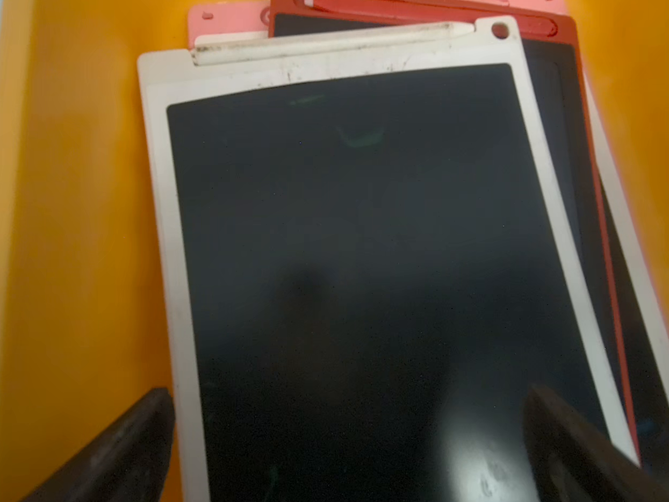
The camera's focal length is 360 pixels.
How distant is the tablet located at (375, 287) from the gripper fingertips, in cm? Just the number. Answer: 3.9
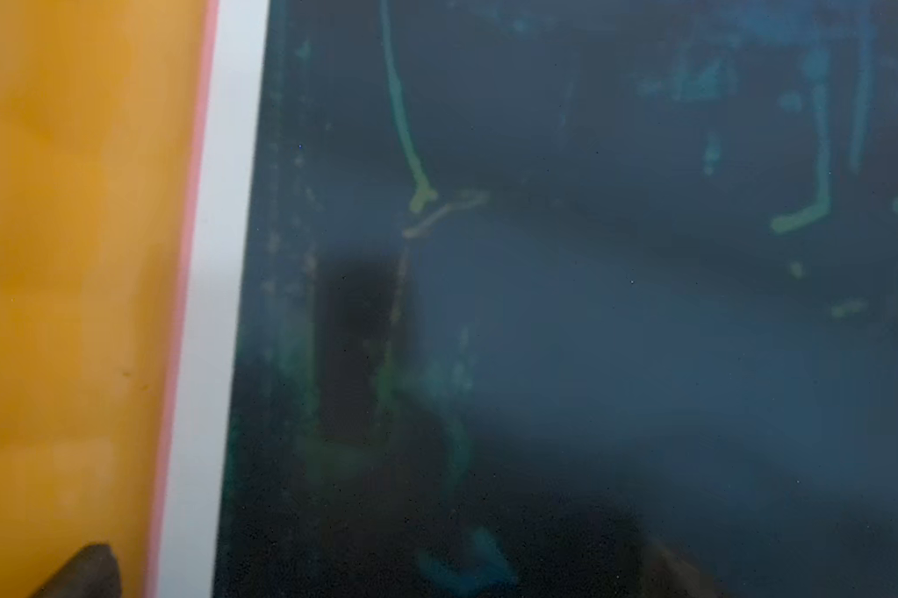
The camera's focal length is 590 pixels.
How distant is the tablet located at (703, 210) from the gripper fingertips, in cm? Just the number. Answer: 7.9
